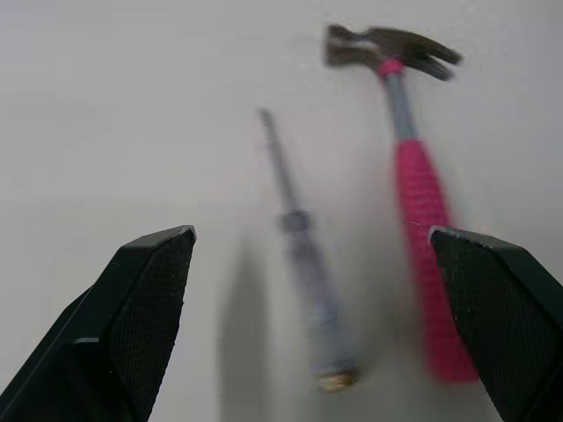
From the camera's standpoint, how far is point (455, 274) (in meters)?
0.088

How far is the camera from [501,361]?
2.73 inches

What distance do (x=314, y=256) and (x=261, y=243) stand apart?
23 mm

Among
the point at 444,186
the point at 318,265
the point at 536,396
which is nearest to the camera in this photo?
the point at 536,396

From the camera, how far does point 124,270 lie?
6.7 centimetres

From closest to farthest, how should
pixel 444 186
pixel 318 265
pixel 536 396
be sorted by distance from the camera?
pixel 536 396
pixel 318 265
pixel 444 186

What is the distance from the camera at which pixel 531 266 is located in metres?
0.068

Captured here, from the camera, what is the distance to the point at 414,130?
0.172 metres

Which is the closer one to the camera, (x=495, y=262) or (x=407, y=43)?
(x=495, y=262)

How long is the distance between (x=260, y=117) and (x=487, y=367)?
0.141 m

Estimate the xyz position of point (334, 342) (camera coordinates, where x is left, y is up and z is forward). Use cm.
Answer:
(-1.8, -4.7, 12.6)

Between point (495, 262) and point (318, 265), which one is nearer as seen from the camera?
point (495, 262)

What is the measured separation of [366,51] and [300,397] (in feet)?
0.555

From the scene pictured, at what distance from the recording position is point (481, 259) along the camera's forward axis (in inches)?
3.01

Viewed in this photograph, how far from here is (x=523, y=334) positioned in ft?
0.208

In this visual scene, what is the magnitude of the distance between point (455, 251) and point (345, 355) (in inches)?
2.42

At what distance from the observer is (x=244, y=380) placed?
0.407 ft

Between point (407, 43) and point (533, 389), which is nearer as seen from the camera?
point (533, 389)

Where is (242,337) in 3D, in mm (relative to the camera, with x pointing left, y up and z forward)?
(16, -47, 131)

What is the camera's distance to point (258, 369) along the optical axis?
0.126 m

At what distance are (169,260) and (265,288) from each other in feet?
0.209

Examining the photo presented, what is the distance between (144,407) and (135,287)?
25 mm

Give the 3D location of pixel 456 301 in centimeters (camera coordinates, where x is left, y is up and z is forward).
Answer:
(-4.3, -2.2, 8.7)
